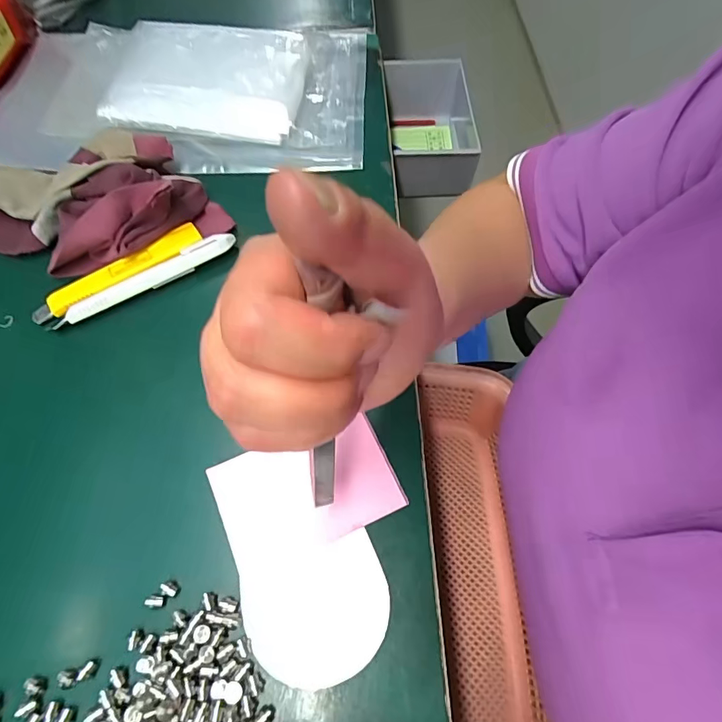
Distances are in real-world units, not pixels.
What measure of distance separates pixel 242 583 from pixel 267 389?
0.165m

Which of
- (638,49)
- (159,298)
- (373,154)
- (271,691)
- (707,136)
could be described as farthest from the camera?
(638,49)

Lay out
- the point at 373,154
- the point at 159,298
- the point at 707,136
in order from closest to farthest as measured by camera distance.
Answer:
the point at 707,136 → the point at 159,298 → the point at 373,154

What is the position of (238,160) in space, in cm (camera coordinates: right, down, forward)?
(-10.4, -17.0, 38.7)

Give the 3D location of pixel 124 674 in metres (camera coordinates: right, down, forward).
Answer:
(-0.117, 0.155, 0.225)

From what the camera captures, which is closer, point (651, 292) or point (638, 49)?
point (651, 292)

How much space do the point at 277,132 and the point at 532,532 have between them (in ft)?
1.168

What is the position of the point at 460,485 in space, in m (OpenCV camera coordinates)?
(0.088, 0.110, 0.402)

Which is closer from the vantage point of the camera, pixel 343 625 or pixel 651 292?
pixel 651 292

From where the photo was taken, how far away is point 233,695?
217mm

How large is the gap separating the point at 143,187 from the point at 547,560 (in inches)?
13.90

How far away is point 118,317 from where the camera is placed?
0.321 metres

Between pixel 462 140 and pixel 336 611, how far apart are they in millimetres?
534

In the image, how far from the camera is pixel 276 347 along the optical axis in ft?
0.383

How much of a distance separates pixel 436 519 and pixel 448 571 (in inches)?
1.64

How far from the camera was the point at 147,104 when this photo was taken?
381 mm

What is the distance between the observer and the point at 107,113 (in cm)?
38.2

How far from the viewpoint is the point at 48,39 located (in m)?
0.475

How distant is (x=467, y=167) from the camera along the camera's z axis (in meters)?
0.451

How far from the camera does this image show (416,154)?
1.430 ft

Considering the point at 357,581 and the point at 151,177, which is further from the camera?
the point at 151,177

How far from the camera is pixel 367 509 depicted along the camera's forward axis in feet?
0.842

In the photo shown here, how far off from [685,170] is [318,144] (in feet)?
0.906
